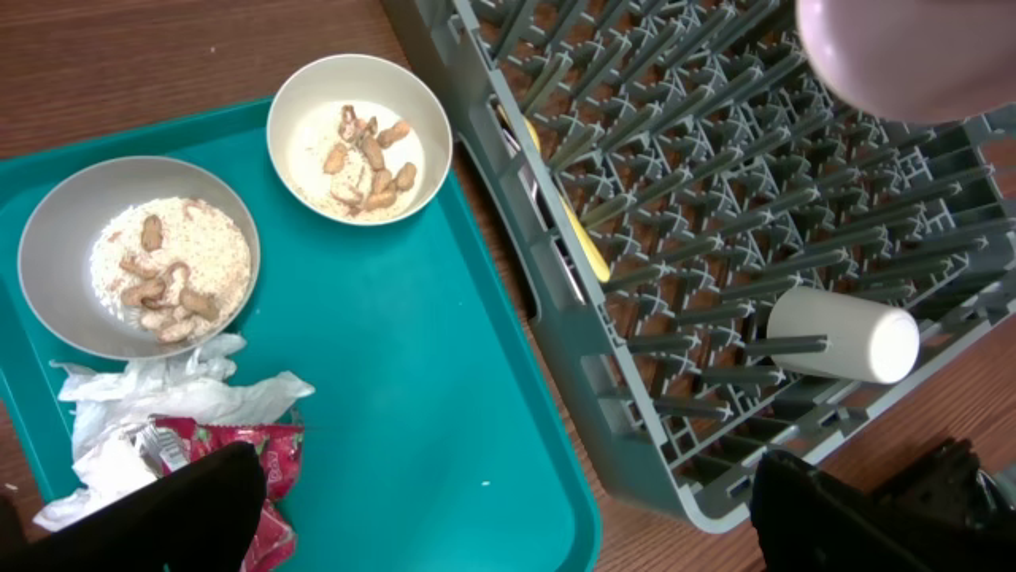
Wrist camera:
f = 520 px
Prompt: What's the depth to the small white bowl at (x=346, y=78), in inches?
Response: It's 14.2 in away.

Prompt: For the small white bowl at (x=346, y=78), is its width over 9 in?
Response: nope

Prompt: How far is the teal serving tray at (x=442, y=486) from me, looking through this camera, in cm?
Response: Looks like 36.8 cm.

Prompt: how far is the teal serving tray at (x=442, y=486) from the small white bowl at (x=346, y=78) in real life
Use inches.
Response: The distance is about 11.7 in.

